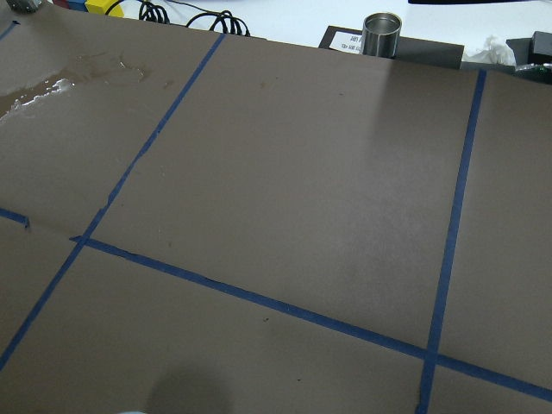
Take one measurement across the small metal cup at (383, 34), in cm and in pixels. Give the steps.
Physical size ≈ 5.5 cm
Endpoints: (362, 31), (399, 37)
Apparent size = √((399 - 362)² + (37 - 31)²) = 37 px
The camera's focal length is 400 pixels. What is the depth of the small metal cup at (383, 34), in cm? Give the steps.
Depth = focal length × physical size / apparent size = 400 × 5.5 / 37 = 59.5 cm
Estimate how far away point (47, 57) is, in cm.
66.4
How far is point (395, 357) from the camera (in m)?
0.374
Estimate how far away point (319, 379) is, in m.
0.370
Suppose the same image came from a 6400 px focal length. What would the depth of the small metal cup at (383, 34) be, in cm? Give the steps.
Depth = focal length × physical size / apparent size = 6400 × 5.5 / 37 = 951.4 cm
